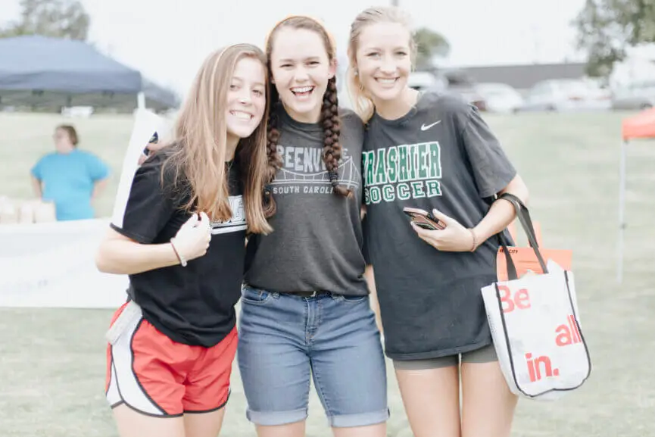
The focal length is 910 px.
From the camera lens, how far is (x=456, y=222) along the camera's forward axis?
271cm

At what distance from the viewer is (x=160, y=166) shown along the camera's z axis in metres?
2.60

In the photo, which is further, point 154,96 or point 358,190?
point 154,96

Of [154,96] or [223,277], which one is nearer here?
[223,277]

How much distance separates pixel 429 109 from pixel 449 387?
0.88 meters

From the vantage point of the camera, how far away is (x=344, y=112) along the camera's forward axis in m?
2.96

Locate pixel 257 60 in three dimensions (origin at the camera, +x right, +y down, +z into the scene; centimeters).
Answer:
(-21, -48, 276)

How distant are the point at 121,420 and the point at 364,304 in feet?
2.70

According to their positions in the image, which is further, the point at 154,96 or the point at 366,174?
the point at 154,96

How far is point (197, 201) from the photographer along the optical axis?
263cm

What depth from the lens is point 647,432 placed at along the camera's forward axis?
16.0 feet

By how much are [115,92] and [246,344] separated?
7.15 m

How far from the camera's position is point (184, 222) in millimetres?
2627

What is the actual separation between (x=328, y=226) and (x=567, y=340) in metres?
0.80

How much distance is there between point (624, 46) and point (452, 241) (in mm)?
42132

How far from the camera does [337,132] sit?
2.83m

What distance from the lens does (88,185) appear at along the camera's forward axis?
9975 millimetres

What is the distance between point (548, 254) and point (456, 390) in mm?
522

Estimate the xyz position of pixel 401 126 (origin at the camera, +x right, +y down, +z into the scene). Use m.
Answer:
(0.23, -0.29, 2.84)

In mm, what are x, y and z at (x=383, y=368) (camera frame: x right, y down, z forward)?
(181, 485, 2946)

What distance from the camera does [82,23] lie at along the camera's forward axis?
177 feet
